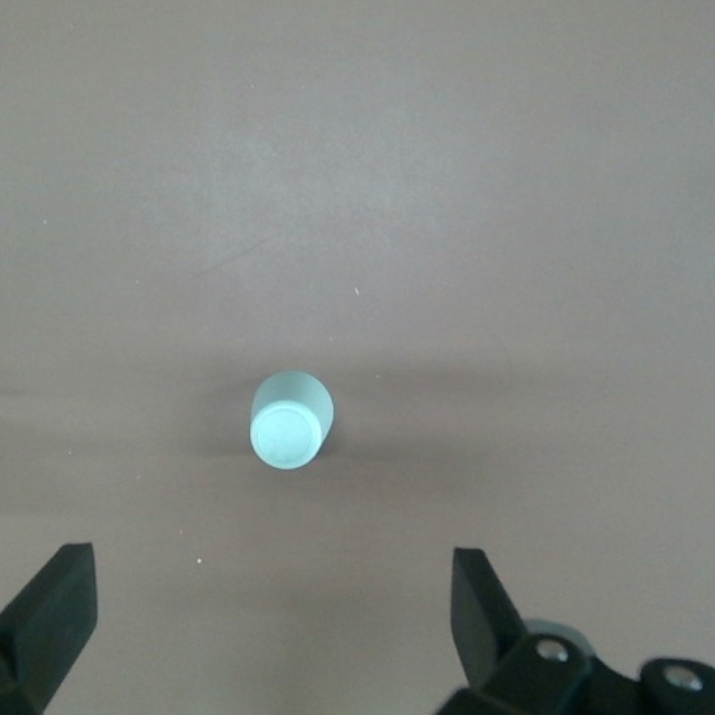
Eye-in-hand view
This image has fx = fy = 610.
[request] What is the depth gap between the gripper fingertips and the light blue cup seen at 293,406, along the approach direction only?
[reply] 0.311 metres
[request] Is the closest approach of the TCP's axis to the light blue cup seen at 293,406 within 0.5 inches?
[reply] no
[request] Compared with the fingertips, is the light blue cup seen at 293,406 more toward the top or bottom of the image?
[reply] top
